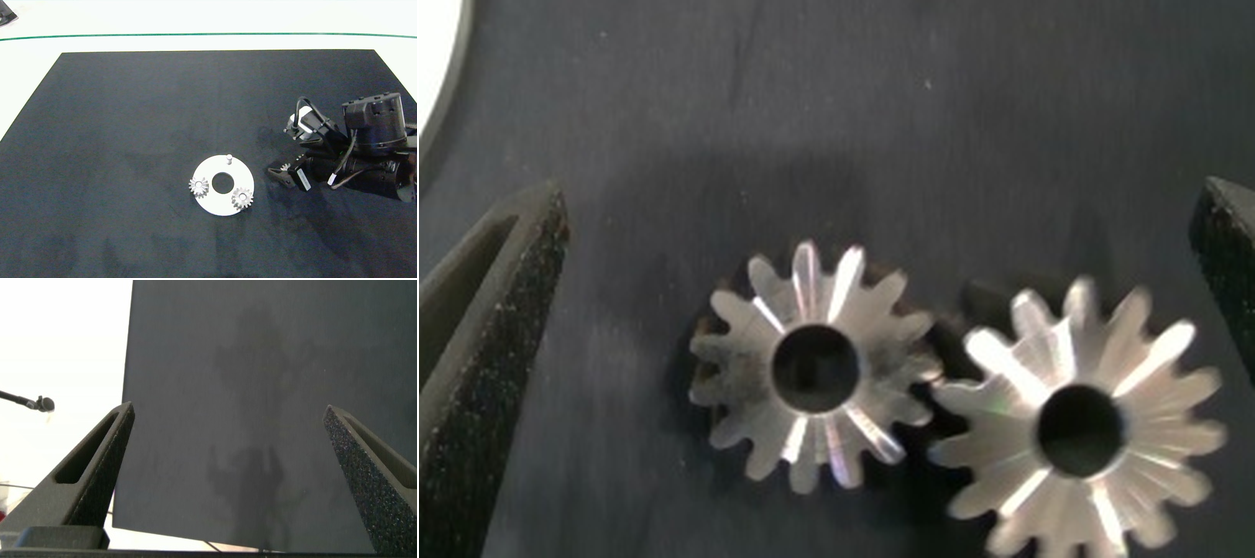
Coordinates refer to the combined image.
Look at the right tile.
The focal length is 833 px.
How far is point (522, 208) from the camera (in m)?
0.114
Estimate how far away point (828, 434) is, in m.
0.141
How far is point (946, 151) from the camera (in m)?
0.164
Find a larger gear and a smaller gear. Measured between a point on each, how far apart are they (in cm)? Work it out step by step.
Larger gear: pixel (1078, 421), depth ≈ 14.4 cm
Smaller gear: pixel (814, 369), depth ≈ 15.3 cm
Difference across the image ≈ 4.6 cm
Depth difference = 15.3 - 14.4 = 0.9 cm
Straight-line distance = √(difference across the image² + depth difference²) = √(4.6² + 0.9²) = 4.7 cm
